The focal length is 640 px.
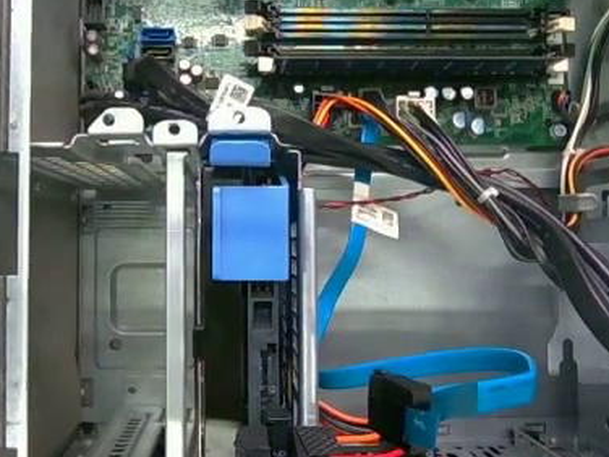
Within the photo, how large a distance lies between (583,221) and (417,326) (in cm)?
9.7

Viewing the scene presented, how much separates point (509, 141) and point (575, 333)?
10.1 cm

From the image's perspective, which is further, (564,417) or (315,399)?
(564,417)

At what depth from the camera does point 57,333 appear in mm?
269

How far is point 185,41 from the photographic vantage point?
0.315m

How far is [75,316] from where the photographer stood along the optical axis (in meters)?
0.309

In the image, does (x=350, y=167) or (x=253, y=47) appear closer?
(x=350, y=167)

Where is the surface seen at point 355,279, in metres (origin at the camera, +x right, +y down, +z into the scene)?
(0.026, 0.027, 0.344)

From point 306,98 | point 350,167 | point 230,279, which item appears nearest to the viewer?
point 230,279

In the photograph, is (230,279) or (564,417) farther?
(564,417)

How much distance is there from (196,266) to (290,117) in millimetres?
93

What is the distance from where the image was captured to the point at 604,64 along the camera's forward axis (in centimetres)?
34.9

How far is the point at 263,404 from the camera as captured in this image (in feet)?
0.599

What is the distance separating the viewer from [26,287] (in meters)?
0.163

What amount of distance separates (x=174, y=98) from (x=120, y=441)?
147mm

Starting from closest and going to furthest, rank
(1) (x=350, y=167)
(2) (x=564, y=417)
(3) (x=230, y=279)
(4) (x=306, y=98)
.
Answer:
1. (3) (x=230, y=279)
2. (1) (x=350, y=167)
3. (4) (x=306, y=98)
4. (2) (x=564, y=417)

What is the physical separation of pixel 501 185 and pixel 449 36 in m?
0.089

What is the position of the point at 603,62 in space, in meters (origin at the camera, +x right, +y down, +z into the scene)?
(0.156, -0.087, 0.348)

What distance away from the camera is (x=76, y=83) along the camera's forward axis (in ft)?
0.989

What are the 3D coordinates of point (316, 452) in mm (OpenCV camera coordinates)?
(3, 51, 147)

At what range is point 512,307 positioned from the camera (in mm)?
352

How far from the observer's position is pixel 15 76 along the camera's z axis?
16.2cm

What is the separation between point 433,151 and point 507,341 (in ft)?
0.427
